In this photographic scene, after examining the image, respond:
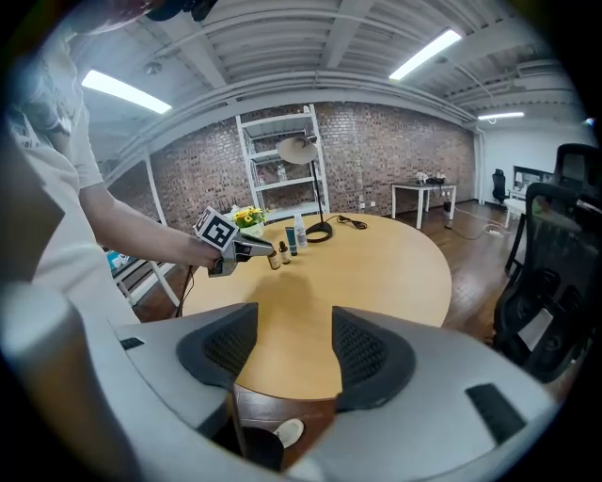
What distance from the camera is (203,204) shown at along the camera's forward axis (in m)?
2.403

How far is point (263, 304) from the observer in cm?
33.0

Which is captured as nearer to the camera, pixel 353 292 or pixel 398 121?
pixel 353 292

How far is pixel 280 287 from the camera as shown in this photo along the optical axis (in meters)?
0.382

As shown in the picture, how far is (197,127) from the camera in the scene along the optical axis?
1.857 meters

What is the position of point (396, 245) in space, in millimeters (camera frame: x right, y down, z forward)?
(361, 34, 457)

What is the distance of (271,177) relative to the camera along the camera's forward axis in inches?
92.23

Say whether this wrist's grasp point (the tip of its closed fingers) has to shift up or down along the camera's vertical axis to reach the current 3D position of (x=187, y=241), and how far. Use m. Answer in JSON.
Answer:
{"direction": "up", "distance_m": 0.041}

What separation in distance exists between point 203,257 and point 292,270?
0.856ft

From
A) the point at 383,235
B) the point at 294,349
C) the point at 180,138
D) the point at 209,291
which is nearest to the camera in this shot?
the point at 294,349

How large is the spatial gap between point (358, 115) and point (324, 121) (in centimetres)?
70.0

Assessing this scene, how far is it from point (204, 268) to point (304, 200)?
2.200 m

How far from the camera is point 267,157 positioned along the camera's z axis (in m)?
1.902

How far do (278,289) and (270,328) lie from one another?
12.1 cm

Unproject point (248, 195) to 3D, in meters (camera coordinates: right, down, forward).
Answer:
(-0.885, -0.735, 2.428)

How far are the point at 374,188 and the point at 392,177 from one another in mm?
505

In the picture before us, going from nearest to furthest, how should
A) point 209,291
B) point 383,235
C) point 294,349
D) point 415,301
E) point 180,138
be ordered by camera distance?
point 294,349
point 415,301
point 209,291
point 383,235
point 180,138

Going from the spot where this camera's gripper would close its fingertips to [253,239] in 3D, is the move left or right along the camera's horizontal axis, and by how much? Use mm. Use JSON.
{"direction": "left", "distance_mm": 120}

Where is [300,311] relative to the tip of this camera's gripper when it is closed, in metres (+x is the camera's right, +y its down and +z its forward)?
(0.013, 0.115, 0.189)

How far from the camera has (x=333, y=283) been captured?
356 mm

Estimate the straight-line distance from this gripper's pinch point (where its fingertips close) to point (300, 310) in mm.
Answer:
222

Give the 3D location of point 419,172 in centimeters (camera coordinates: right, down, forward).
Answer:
(276.3, -143.3, 245.2)

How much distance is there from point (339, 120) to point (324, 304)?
294.4cm

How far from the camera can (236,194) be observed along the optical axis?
2402 millimetres

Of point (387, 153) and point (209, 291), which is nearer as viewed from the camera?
point (209, 291)

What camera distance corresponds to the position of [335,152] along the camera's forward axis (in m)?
2.285
